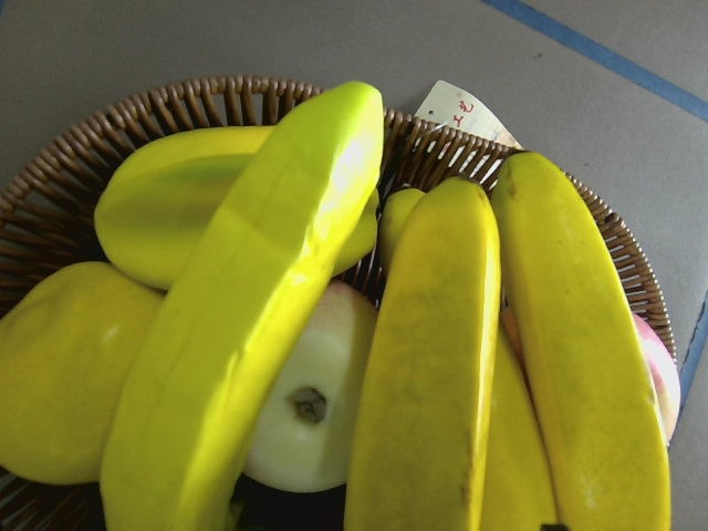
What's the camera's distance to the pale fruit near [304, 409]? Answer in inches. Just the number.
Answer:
6.7
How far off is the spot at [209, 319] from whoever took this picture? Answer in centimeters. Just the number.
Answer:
13.9
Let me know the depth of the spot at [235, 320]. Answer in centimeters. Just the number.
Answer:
13.8
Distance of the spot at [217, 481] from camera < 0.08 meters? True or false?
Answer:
False
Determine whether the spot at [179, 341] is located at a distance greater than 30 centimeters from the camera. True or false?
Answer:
False
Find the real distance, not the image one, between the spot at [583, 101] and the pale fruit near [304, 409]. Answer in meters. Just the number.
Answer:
0.227
